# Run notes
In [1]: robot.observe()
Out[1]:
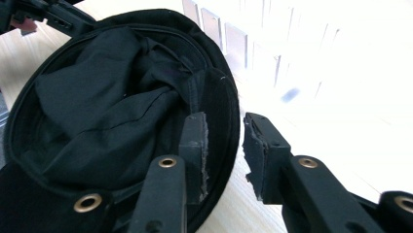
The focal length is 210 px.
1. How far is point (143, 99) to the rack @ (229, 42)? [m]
0.104
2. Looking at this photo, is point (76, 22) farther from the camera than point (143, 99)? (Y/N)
Y
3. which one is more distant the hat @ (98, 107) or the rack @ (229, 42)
rack
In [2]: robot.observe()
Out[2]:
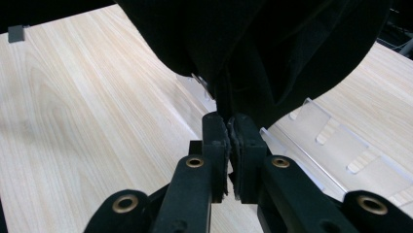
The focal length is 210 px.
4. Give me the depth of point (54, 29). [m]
0.362
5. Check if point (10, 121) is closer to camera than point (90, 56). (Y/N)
Y
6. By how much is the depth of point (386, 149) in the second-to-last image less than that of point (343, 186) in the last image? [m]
0.037
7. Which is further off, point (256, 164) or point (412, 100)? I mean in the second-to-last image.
point (412, 100)
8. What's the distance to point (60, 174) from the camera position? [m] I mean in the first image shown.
0.144
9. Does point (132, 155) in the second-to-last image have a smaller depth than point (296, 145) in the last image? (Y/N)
Y
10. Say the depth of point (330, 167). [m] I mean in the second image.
0.226
